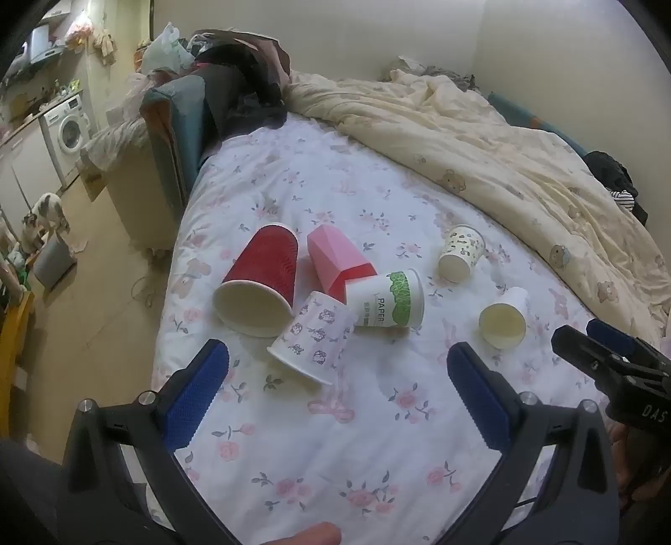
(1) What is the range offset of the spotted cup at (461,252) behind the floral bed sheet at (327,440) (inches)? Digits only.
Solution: 5.3
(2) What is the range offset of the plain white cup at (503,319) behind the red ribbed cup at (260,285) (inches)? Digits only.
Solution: 2.2
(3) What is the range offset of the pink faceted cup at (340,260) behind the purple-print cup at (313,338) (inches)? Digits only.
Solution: 3.0
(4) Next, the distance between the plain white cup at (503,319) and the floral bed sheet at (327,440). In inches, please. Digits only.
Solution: 10.3
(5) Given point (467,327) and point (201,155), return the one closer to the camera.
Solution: point (467,327)
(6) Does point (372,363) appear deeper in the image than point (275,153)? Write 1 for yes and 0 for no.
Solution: 0
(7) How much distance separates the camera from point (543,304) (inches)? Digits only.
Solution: 13.7
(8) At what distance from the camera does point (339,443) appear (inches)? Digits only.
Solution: 8.3
